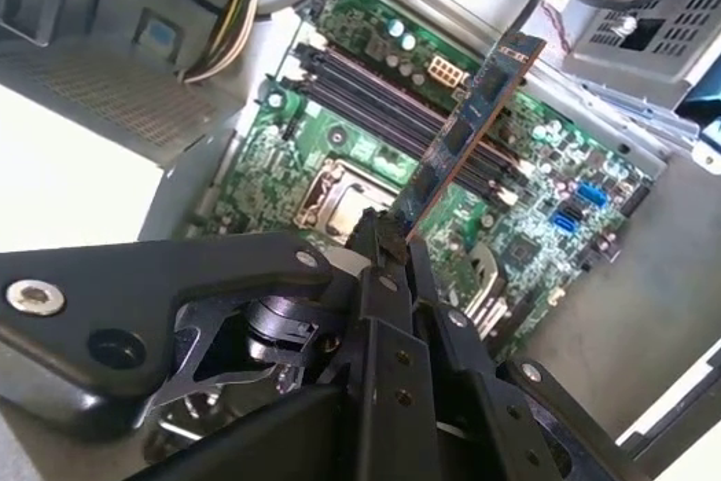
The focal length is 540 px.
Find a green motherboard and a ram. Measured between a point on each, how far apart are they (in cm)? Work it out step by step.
Green motherboard: pixel (346, 150), depth ≈ 34.7 cm
Ram: pixel (473, 121), depth ≈ 15.5 cm
Difference in the image plane ≈ 5.7 cm
Depth difference = 34.7 - 15.5 = 19.2 cm
Straight-line distance = sqrt(difference in the image plane^2 + depth difference^2) = sqrt(5.7^2 + 19.2^2) = 20.0 cm
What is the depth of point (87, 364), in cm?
6.4
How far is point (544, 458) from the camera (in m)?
0.082
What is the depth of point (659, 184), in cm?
35.5
